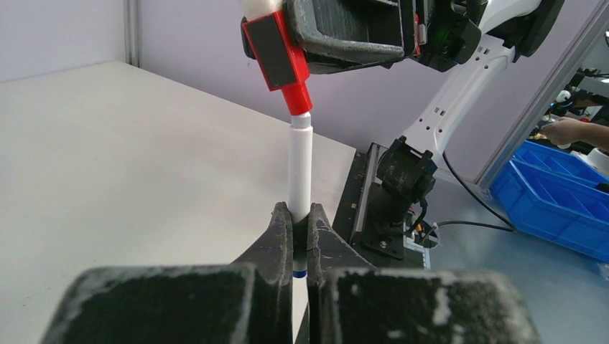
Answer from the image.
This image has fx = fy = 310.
Quick check: how far is point (215, 43) from point (447, 39) in mm?
685 mm
How far back from the lens is point (529, 241) in mm?
649 mm, roughly.
From the camera, how far is point (377, 192) in mm?
Its depth is about 542 mm.
Distance of point (120, 246) from camera < 160 mm?
no
Depth reading at point (215, 43) in mm?
Close to 807 mm.
Of point (327, 29) and point (447, 39), which is a longer way from the camera?
Point (447, 39) sits farther back.
